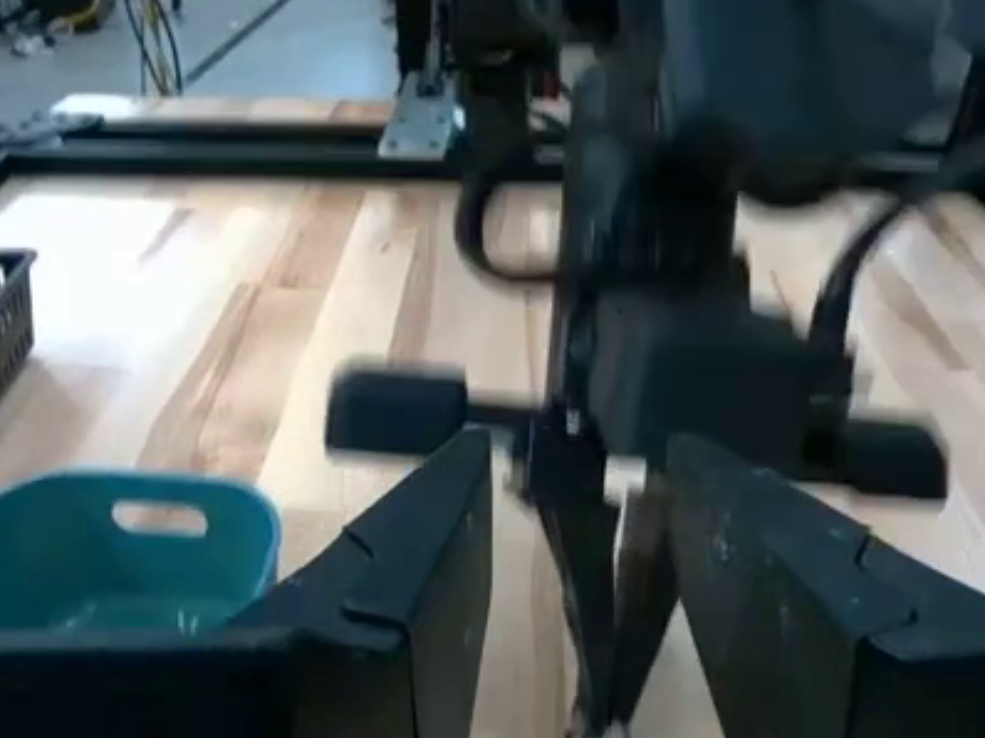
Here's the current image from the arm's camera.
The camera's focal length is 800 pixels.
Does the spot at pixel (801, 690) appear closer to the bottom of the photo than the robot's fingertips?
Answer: Yes.
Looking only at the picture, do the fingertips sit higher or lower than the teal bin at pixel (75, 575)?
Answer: In the picture, the fingertips appear higher than the teal bin at pixel (75, 575).
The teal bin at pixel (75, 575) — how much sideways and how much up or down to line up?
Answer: Move the gripper 16.3cm to the left and 12.2cm down.
